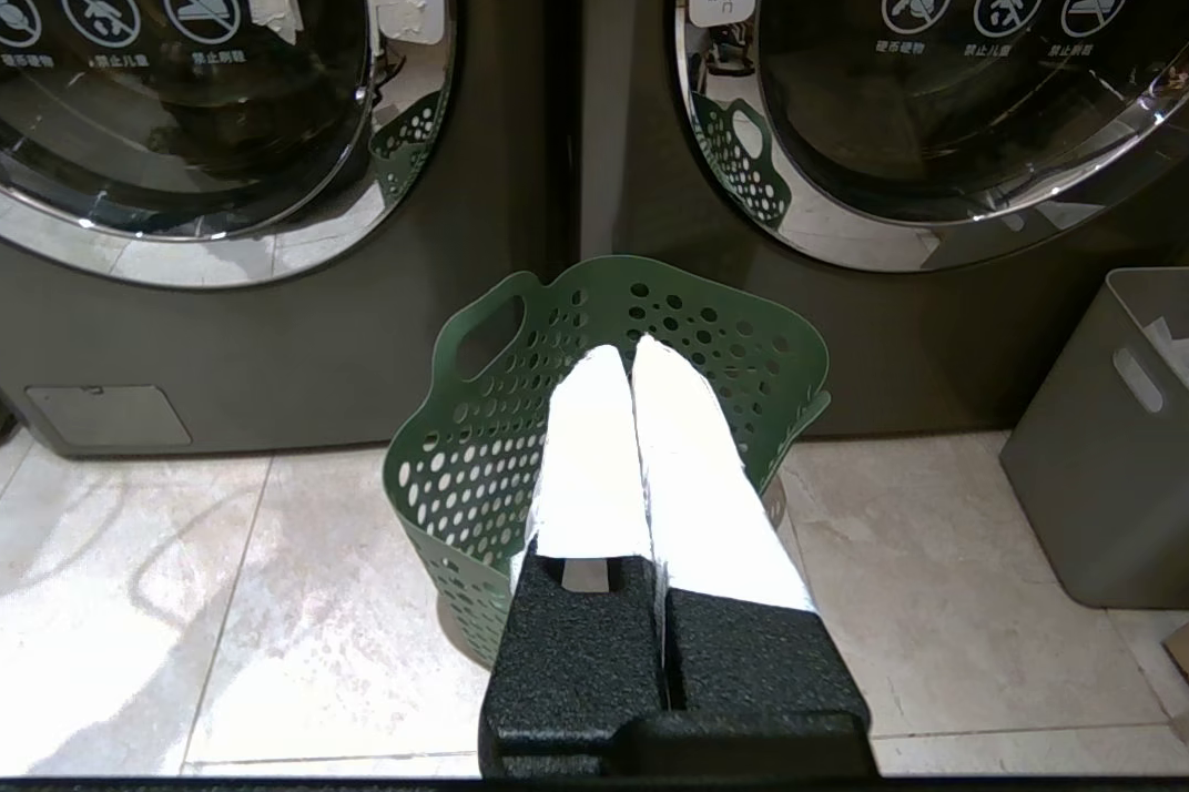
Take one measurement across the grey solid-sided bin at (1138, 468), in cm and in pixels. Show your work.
Real size ≈ 37.6 cm
Opposite edges: (1138, 268), (1138, 607)
Size in pixels = 607 - 268 = 339 px
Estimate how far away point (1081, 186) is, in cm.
66.7
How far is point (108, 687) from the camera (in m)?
0.746
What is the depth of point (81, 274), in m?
0.720
